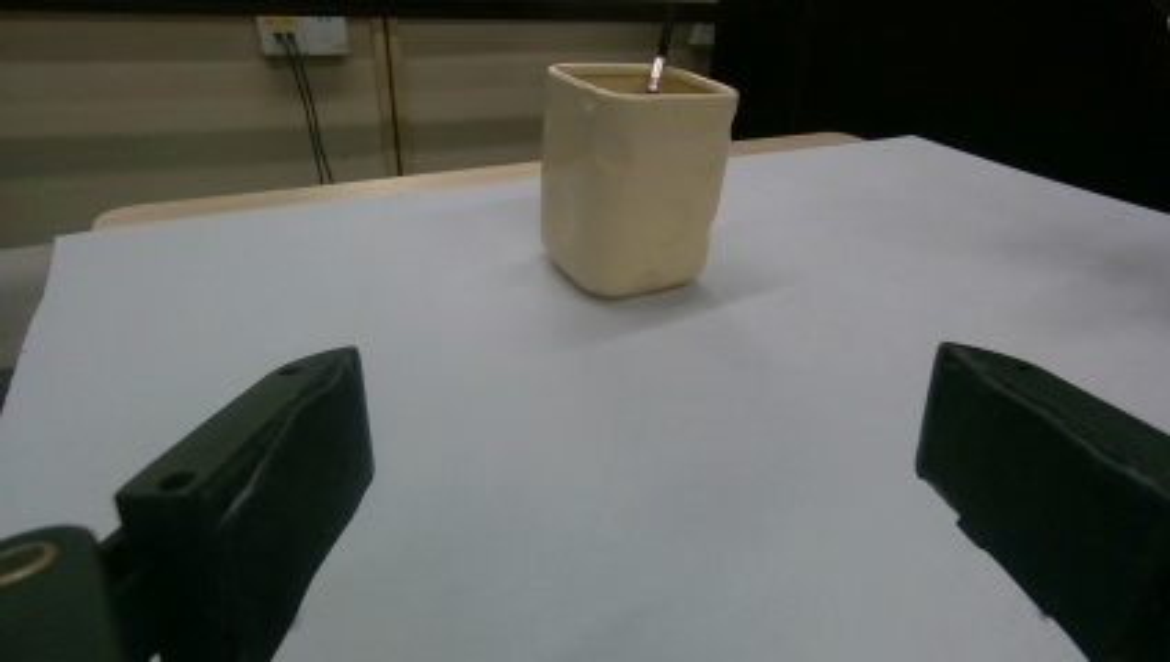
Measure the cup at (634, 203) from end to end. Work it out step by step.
Physical size ~ 13.6 cm
Edge pixels: (629, 295), (644, 64)
Size in the image = sqrt((644 - 629)**2 + (295 - 64)**2) = 231 px
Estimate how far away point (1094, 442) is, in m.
0.068
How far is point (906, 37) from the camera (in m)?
1.214
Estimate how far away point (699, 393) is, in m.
0.269
